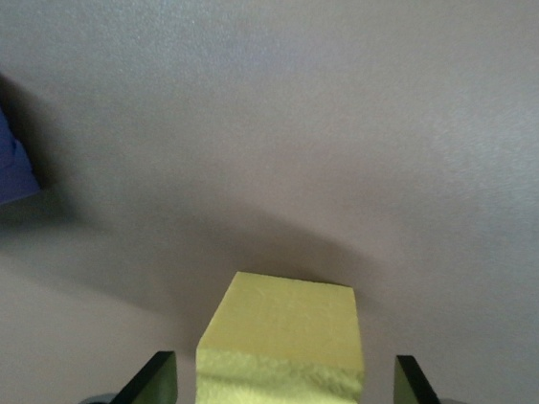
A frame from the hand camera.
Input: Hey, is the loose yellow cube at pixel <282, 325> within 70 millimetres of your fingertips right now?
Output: yep
